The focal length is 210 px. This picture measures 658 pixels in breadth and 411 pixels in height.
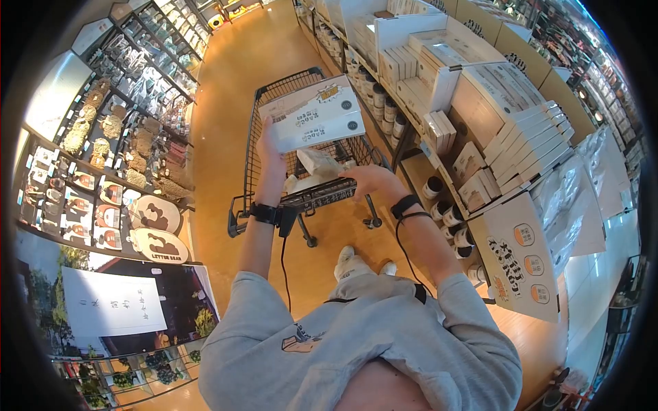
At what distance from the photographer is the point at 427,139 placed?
31.60 inches

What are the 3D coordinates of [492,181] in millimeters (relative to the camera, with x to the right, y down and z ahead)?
(528, -88, 557)

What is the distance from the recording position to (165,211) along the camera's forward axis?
1607 mm

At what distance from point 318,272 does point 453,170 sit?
1.245 meters

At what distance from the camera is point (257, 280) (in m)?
0.373

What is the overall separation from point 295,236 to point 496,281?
1.409 m

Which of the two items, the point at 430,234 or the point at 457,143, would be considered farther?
the point at 457,143

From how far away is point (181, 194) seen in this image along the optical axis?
1.712 metres

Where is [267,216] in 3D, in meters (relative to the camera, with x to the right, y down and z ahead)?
(-0.135, 0.017, 0.415)

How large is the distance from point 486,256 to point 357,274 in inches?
20.19

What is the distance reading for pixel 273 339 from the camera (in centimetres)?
23.1

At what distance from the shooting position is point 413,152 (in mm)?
1214

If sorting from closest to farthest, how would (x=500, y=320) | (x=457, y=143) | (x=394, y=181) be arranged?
(x=394, y=181) < (x=457, y=143) < (x=500, y=320)

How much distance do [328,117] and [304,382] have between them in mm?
456

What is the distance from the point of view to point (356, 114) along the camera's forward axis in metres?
0.434

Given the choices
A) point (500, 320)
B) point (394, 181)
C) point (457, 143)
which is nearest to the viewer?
point (394, 181)

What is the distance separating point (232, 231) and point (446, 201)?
952 mm

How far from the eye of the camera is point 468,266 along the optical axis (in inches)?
38.27

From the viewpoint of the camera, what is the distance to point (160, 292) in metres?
1.227

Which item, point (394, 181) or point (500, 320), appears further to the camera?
point (500, 320)

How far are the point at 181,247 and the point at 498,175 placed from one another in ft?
7.445

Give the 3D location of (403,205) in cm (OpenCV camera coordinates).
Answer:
(15.1, -0.5, 44.0)

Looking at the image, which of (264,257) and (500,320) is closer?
(264,257)
